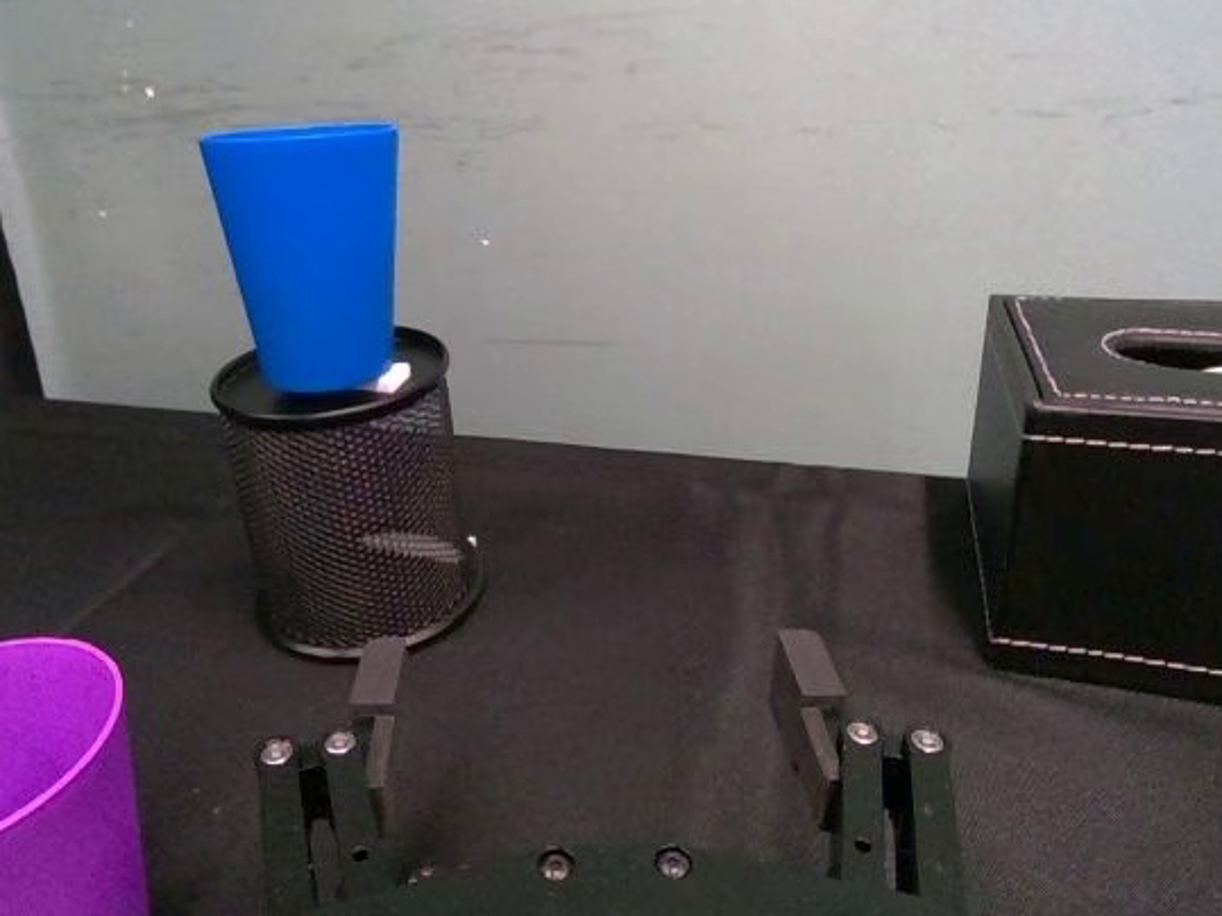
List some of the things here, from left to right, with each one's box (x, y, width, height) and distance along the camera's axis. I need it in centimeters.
1. blue cup: [200, 122, 199, 270]; 26.4 cm
2. black mesh pen holder: [211, 329, 272, 329]; 29.2 cm

